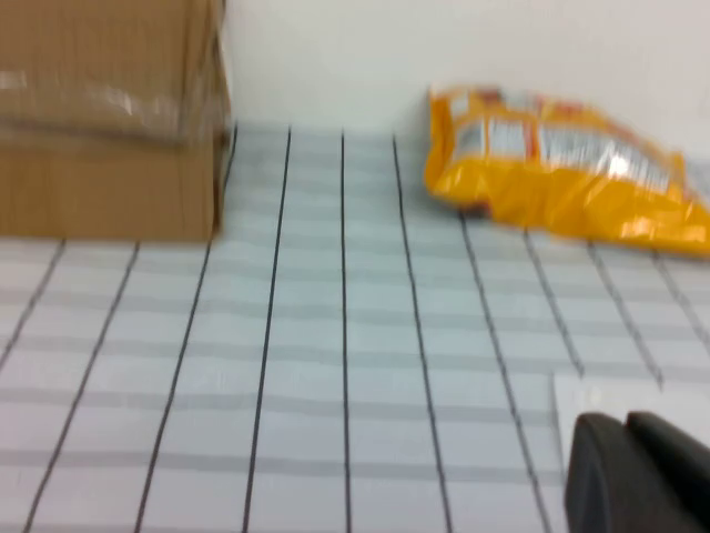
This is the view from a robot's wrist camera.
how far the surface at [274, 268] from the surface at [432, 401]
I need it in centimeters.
15.3
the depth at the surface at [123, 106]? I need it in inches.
15.2
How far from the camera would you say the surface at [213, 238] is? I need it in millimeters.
484
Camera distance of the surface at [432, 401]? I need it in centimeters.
39.7
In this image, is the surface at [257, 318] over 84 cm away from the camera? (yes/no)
No
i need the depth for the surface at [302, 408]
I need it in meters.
0.380
